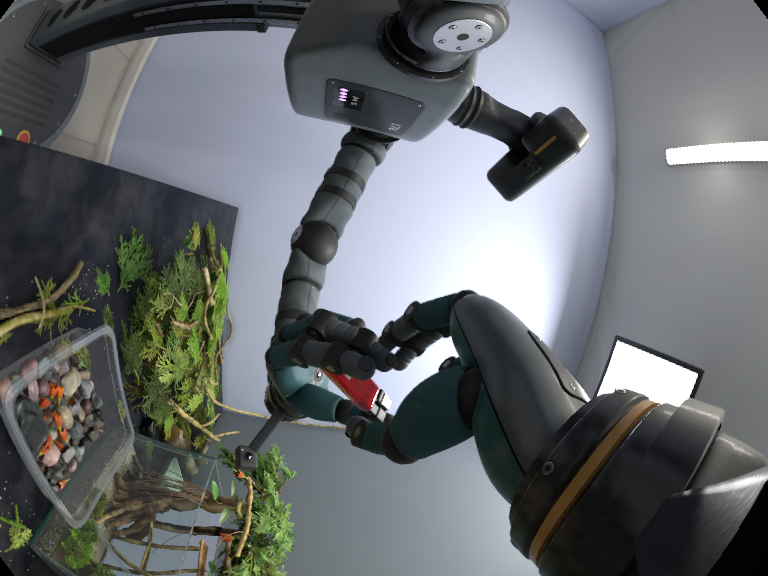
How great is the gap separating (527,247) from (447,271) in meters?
0.39

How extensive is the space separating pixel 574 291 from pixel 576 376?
0.52m

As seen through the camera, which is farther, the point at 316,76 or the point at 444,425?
the point at 316,76

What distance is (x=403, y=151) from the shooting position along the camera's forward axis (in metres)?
0.90

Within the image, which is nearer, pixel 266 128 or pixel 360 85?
pixel 360 85

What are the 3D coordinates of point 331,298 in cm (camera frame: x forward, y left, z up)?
(94.0, 17.7, -3.5)

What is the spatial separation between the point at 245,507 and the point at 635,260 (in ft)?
5.65

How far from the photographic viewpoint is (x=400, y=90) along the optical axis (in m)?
0.27

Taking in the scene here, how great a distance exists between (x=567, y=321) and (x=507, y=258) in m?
0.53

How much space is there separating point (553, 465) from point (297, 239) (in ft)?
1.44

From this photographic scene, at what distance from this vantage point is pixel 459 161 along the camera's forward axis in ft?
3.11

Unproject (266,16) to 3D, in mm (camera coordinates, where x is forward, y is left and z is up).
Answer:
(280, 193, 446)

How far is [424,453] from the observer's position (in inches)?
3.96

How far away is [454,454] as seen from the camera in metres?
0.98

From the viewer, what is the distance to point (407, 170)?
3.008 ft

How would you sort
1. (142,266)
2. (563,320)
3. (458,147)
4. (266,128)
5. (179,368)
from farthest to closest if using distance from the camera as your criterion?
(563,320), (458,147), (266,128), (179,368), (142,266)

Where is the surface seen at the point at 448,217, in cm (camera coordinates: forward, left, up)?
(97.7, -23.2, 25.4)

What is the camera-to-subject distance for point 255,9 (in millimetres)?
258

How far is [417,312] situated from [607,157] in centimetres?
172.5

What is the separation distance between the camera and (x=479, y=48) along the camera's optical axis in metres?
0.19

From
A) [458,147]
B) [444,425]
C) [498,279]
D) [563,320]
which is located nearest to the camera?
[444,425]

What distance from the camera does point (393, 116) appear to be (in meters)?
0.33

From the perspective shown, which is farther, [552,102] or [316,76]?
[552,102]
